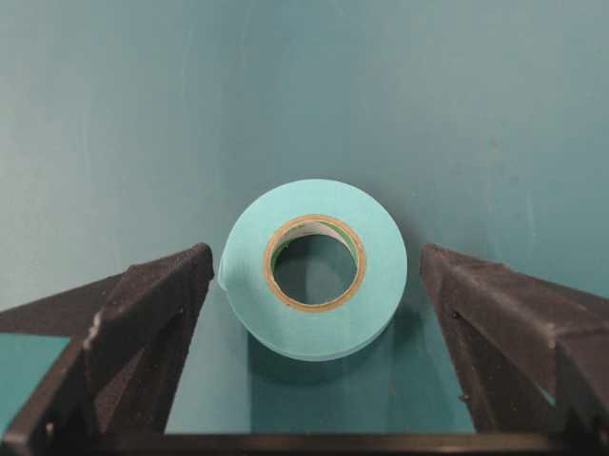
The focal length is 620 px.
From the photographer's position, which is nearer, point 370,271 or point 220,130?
point 370,271

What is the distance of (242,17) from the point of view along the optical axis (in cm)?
22.3

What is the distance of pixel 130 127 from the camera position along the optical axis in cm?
21.0

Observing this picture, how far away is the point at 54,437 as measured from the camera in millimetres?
79

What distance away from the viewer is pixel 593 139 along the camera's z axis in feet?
0.652

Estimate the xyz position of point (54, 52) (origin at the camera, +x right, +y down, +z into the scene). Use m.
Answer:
(-0.089, -0.066, 0.222)

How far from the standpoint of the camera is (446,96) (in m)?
0.207

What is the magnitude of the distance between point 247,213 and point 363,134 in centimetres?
4.9

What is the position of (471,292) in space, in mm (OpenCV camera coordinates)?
(33, 11, 119)

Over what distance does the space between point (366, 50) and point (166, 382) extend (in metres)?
0.140

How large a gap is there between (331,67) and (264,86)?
2.4cm

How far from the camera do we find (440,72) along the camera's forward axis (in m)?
0.210

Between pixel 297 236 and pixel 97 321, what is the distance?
103mm

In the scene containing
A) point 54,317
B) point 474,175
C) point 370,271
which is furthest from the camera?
point 474,175

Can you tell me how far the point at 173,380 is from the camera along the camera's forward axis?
0.129 m

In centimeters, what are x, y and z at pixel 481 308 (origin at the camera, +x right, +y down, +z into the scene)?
(3.3, 1.3, 11.4)

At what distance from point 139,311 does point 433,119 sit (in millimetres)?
132

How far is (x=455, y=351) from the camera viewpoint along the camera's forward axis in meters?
0.132

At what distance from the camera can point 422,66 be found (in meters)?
0.211

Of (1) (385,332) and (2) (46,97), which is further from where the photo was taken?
(2) (46,97)

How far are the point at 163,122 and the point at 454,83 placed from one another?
0.099 meters

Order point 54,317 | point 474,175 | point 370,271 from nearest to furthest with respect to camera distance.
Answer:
point 54,317, point 370,271, point 474,175

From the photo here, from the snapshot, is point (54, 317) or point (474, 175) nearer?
point (54, 317)
